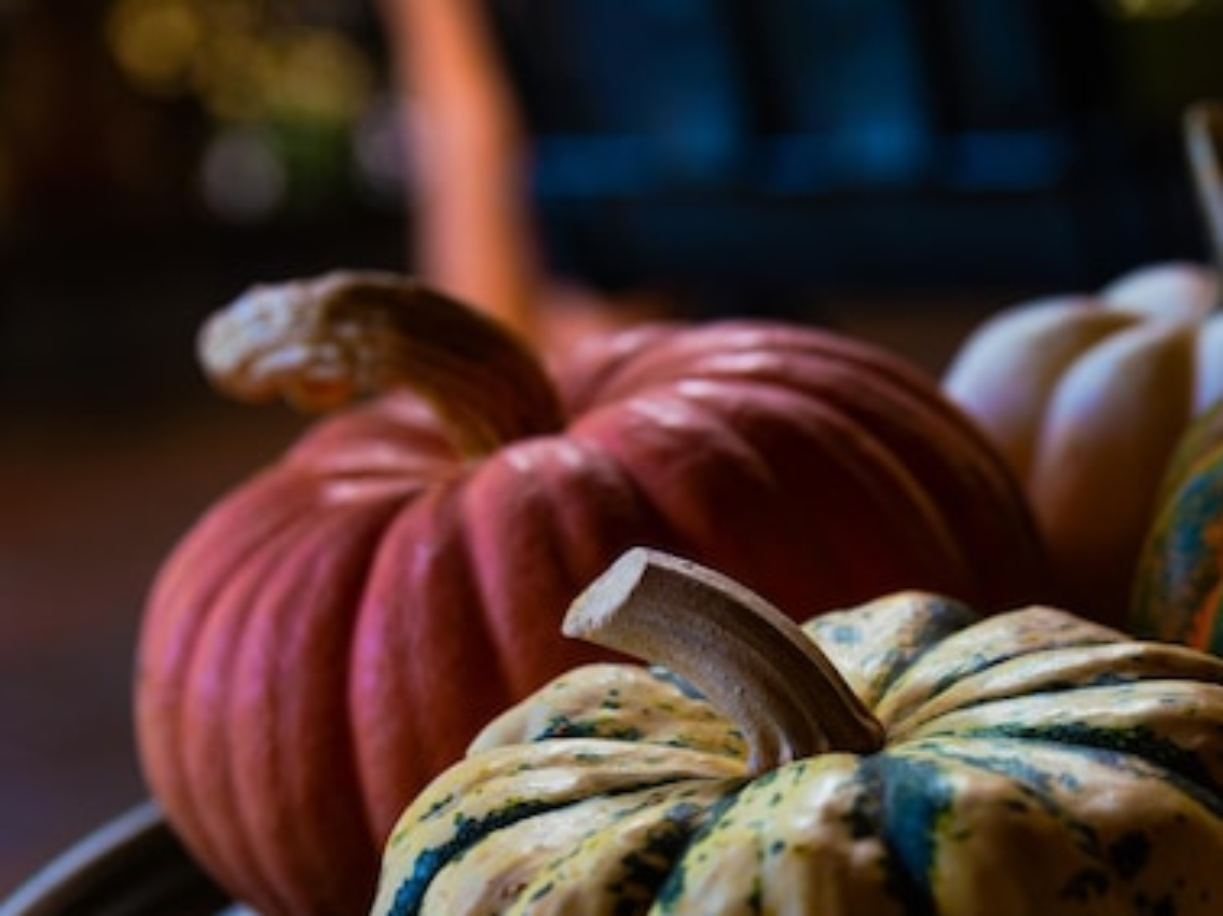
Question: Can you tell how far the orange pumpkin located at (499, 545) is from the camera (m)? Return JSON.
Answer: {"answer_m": 0.551}

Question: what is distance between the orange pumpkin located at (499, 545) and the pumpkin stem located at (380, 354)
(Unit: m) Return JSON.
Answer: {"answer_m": 0.035}

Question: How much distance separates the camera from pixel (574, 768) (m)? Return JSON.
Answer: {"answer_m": 0.467}

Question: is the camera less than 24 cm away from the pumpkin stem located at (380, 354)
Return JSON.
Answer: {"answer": false}

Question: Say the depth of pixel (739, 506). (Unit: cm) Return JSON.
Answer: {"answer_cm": 55.7}

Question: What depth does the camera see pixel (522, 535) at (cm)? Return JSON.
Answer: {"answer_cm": 55.0}

